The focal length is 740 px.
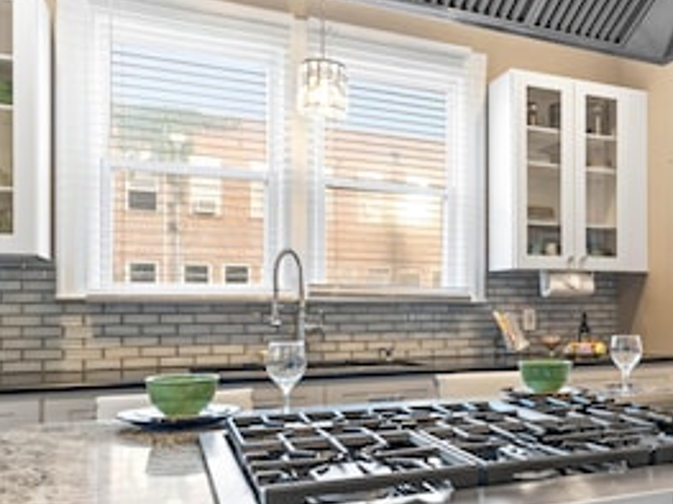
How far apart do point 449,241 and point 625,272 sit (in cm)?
116

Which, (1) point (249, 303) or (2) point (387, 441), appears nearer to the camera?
(2) point (387, 441)

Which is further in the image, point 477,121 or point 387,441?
point 477,121

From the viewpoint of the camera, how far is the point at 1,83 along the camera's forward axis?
3.47 meters

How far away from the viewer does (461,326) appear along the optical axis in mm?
4274

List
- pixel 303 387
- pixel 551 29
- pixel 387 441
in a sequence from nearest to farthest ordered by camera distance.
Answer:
pixel 387 441, pixel 551 29, pixel 303 387

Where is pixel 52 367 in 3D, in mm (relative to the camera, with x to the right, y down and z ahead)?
(-1243, 543, 3656)

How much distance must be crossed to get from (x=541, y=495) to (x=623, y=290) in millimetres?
3958

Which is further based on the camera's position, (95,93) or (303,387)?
(95,93)

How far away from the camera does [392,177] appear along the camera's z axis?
13.7 feet

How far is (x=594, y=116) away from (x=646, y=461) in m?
3.59

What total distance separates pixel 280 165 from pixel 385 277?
79 centimetres

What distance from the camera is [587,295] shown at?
451cm

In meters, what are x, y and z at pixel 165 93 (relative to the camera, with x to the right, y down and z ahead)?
(-0.76, -0.73, 3.89)

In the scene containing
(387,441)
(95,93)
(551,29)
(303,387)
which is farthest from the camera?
(95,93)

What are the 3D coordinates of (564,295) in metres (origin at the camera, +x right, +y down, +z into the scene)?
(1.42, 0.26, 4.43)

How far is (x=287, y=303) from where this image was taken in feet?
13.0

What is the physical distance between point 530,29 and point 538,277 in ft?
8.91

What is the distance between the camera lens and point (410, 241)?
417cm

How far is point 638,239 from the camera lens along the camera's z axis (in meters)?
4.28

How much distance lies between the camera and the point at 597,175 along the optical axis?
4302 mm

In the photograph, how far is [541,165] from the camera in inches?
165

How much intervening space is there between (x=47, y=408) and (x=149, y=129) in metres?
1.45
